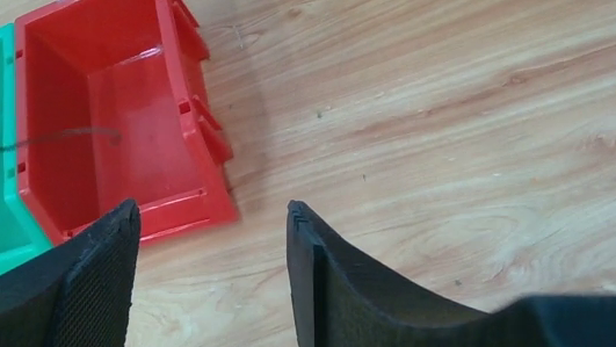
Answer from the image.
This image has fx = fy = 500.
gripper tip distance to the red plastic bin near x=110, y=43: 28 centimetres
